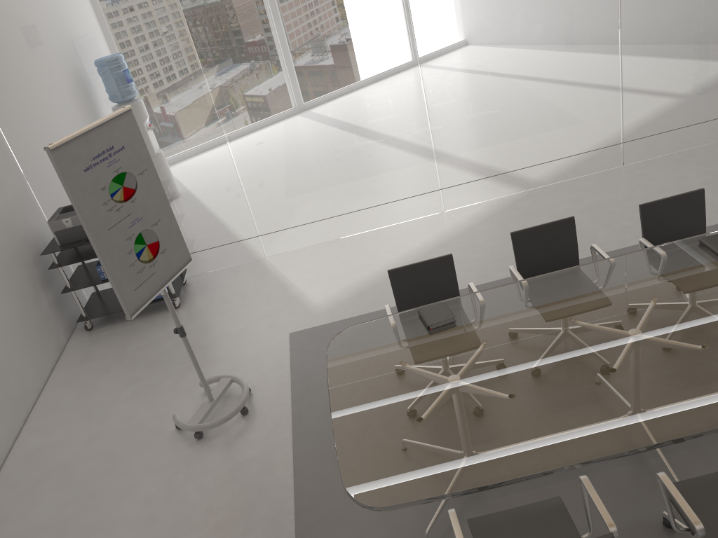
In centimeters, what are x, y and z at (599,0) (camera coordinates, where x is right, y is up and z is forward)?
(215, 240, 556)

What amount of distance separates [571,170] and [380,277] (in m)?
2.39

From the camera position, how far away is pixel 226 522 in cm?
348

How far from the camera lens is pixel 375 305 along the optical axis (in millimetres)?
5091

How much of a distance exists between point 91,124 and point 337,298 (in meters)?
2.55

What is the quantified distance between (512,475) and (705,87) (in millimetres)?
5228

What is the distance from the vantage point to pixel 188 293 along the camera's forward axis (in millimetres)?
6045

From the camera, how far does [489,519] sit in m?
2.63

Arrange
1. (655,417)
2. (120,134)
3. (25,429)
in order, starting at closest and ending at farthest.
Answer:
1. (655,417)
2. (120,134)
3. (25,429)

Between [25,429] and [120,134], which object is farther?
[25,429]

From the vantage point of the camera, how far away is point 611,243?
5.11 metres

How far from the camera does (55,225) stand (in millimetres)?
5404

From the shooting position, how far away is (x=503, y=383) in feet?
9.49

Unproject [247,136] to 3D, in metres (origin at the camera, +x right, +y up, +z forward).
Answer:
(-1.03, 1.22, 5.76)

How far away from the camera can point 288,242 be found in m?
6.30

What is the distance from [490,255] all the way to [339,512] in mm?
2772

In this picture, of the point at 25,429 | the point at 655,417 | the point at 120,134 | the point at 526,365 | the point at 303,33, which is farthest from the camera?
the point at 303,33

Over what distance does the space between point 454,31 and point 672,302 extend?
340 centimetres

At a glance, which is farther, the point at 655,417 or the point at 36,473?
the point at 36,473

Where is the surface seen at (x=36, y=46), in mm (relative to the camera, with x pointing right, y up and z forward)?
(-2704, 1864, 5207)

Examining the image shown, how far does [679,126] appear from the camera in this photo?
6204mm

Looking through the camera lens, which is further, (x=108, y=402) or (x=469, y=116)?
(x=469, y=116)

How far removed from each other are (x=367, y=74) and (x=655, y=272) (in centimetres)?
325
